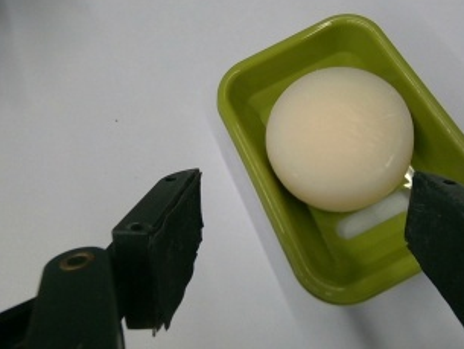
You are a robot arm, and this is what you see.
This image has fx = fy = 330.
Query: Someone wants to drag the dish near 247,127 to the soap. Do they drag it right or left in the picture?
Result: Right
Query: Is the soap too wide relative to a 3 cm gripper opening? True or false?
Result: True
